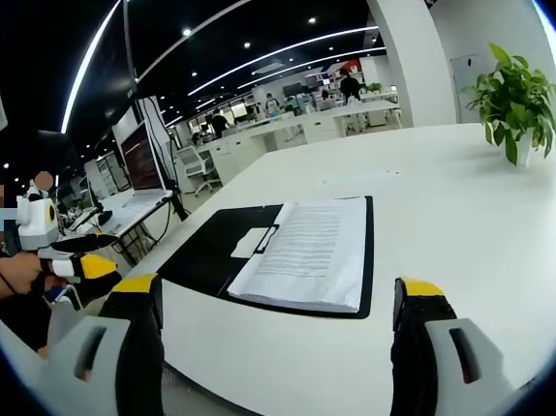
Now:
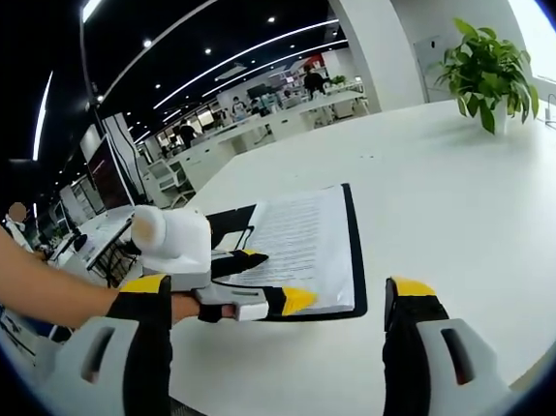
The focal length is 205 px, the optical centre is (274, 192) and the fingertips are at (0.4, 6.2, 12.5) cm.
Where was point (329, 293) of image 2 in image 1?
[338, 293]
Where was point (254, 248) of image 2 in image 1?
[276, 244]
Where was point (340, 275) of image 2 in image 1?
[351, 279]
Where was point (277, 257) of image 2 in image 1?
[296, 255]
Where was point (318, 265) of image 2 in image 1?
[332, 267]
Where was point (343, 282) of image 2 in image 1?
[352, 285]
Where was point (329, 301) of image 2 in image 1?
[337, 300]
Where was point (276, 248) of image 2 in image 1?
[296, 247]
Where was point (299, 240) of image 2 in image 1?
[318, 242]
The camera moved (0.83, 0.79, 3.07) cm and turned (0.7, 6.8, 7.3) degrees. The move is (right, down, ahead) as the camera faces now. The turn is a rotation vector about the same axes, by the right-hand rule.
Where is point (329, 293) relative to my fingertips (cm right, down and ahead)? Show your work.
Same point in image 1: (338, 293)
Lens distortion: too large to triangulate
Depth by eye ≈ 21.8 cm
Right of the camera ≈ 6.7 cm
Down from the camera ≈ 12.2 cm
Offset = (right, down, depth) - fingertips = (6.7, 12.2, 21.8) - (0.4, 6.2, 12.5) = (6.3, 6.0, 9.3) cm
Would the fingertips close on that exact spot? no
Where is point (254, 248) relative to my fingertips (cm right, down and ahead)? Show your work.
Same point in image 1: (276, 244)
Lens distortion: small
With the camera's turn undone = (276, 244) rotated by (-0.7, -6.8, -7.3) degrees = (258, 248)
Disparity in x = 258 - 254 = 4 px, too small to triangulate
Depth by eye ≈ 36.3 cm
Right of the camera ≈ -3.6 cm
Down from the camera ≈ 10.2 cm
Offset = (right, down, depth) - fingertips = (-3.6, 10.2, 36.3) - (0.4, 6.2, 12.5) = (-4.0, 4.0, 23.8) cm
Would the fingertips close on that exact spot? no
